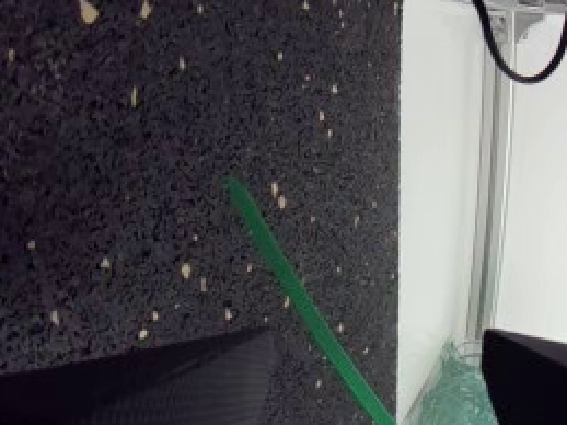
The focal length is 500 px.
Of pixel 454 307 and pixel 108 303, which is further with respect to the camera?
pixel 454 307

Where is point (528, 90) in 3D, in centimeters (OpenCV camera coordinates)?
(33.2, -17.0, 61.1)

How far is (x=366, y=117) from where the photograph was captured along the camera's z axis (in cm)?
27.9

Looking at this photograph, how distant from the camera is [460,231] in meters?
0.598

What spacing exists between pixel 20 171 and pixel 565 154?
0.678 meters

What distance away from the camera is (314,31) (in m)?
0.218

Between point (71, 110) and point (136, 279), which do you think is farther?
point (136, 279)

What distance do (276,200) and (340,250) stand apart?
75 mm

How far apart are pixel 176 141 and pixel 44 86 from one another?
53 millimetres

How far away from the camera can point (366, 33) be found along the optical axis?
0.864ft

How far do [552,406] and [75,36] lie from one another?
0.453ft

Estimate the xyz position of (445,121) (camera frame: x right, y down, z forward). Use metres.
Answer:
(0.158, -0.090, 0.467)

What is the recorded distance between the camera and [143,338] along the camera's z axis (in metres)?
0.157

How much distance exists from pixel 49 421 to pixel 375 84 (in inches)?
10.43

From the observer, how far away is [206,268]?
18.2 centimetres

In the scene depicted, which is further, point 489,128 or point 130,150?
point 489,128

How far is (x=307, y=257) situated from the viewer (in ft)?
0.803

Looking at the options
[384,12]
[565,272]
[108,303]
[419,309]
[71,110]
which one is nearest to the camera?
[71,110]

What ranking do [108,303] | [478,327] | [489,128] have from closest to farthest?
[108,303] → [489,128] → [478,327]

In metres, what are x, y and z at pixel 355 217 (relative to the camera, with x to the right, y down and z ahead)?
(0.042, 0.003, 0.286)

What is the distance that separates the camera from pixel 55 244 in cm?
12.6

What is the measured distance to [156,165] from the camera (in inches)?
6.05

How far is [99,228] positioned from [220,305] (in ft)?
0.221
